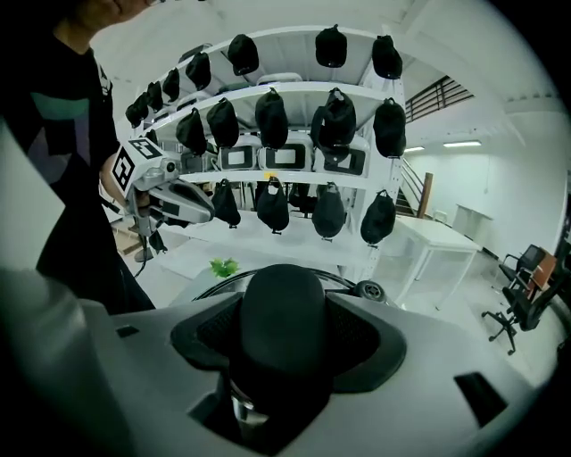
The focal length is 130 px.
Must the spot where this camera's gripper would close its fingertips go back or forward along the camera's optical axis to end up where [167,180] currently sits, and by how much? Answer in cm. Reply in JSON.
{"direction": "forward", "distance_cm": 7.7}

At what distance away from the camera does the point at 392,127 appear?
364 millimetres

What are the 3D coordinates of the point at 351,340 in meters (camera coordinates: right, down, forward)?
(0.042, 0.072, 0.064)

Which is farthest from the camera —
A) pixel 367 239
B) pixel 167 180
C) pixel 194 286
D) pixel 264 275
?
pixel 367 239

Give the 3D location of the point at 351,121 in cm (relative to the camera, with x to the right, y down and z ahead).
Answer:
(25.2, -39.4, 39.5)

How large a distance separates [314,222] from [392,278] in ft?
5.057

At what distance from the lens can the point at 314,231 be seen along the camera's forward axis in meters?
0.976

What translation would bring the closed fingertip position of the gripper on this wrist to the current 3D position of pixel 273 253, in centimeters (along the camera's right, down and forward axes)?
(-5.3, 9.9, 66.8)

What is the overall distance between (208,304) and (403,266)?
2322 mm

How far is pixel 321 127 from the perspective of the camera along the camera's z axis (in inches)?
17.32

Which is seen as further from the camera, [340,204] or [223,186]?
[223,186]

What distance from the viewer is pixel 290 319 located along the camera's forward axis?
0.256 ft

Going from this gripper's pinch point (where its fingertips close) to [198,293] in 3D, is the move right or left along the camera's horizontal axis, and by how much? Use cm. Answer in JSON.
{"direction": "left", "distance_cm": 28.2}

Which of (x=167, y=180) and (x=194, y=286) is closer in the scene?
(x=167, y=180)

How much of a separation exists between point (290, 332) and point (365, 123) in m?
1.189

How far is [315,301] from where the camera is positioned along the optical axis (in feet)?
0.303

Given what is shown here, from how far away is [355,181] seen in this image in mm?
538

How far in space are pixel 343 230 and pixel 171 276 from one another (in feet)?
5.701

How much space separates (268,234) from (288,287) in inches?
31.59

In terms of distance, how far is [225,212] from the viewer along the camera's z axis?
66.7 cm

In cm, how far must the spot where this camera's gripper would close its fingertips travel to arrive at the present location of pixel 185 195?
21.8

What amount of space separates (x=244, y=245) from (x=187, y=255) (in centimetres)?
104.5

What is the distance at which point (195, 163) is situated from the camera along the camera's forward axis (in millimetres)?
810

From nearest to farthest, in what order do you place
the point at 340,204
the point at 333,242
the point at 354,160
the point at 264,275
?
the point at 264,275 → the point at 340,204 → the point at 354,160 → the point at 333,242

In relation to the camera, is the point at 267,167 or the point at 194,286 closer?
the point at 194,286

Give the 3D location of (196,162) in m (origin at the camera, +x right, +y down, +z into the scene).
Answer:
(-0.617, -0.463, 0.804)

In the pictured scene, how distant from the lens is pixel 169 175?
0.610ft
